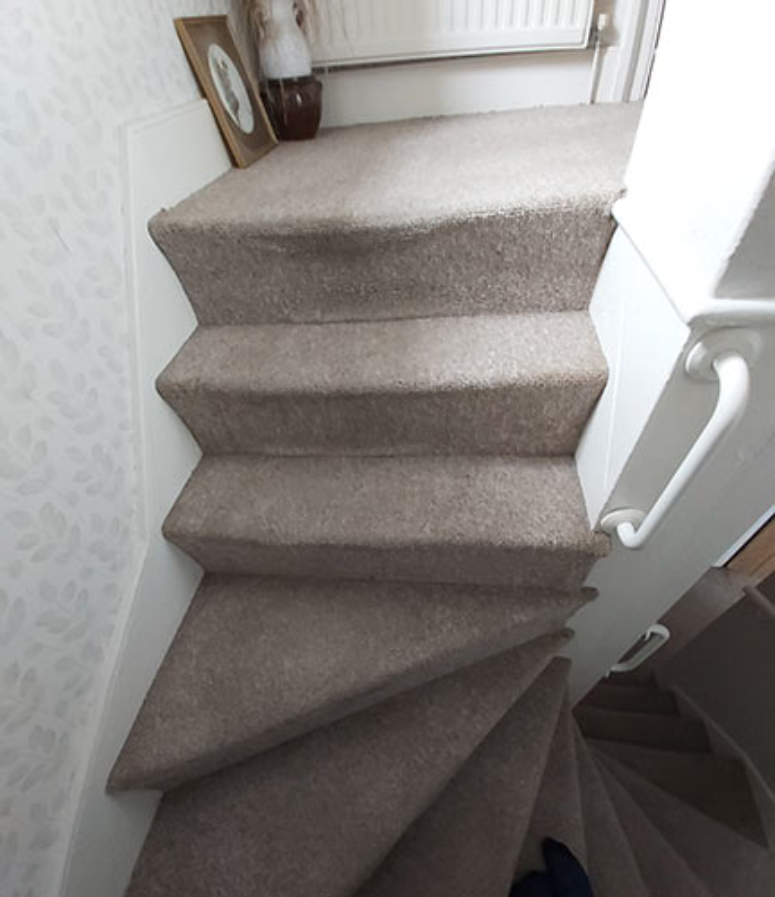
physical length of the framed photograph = 35 cm
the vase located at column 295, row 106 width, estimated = 15 cm
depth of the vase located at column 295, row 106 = 133 cm
